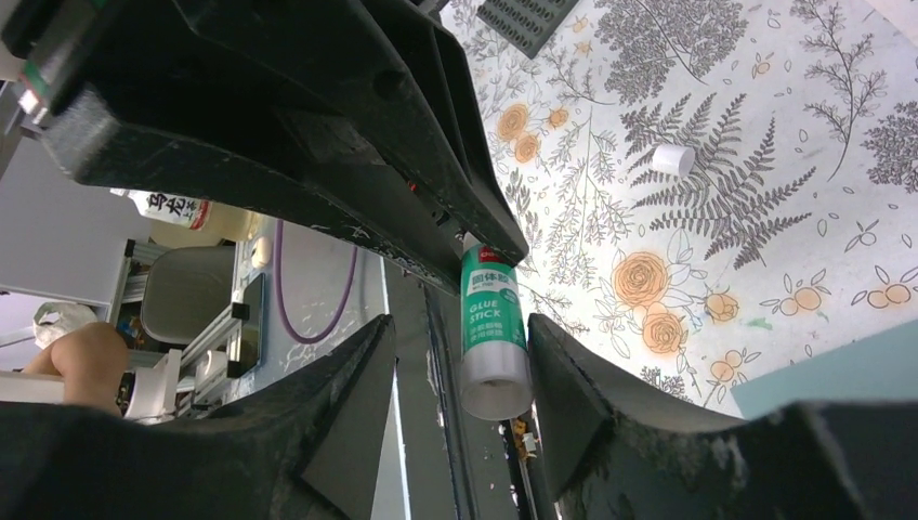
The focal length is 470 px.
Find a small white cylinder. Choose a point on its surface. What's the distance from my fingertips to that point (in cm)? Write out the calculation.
Where the fingertips would meet: pixel (460, 323), depth ≈ 14.9 cm
Small white cylinder: pixel (673, 157), depth ≈ 31.2 cm
Forward = object depth − fingertip depth = 31.2 − 14.9 = 16.3 cm
Right of the fingertips ≈ 14.2 cm
Down from the fingertips ≈ -9.0 cm
Total distance = √(forward² + right² + down²) = √(16.3² + 14.2² + (-9.0)²) = 23.4 cm
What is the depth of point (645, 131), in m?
0.355
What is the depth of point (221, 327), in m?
0.823
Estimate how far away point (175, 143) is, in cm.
9.7
